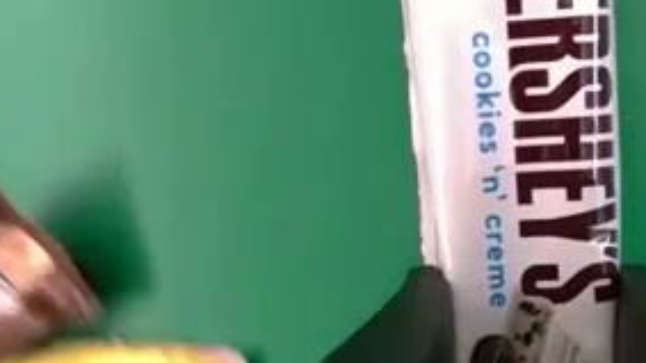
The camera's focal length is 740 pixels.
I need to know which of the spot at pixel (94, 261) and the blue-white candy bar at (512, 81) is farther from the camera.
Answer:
the spot at pixel (94, 261)
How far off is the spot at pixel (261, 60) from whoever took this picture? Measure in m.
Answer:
The depth is 0.185 meters.
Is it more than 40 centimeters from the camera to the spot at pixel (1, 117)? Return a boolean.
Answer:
false
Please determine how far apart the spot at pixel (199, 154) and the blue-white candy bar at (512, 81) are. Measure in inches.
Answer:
My estimate is 4.4 inches.
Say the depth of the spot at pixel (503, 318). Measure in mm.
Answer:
The depth is 96 millimeters.
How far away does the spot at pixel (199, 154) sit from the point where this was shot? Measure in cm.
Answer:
Close to 19.1 centimeters.
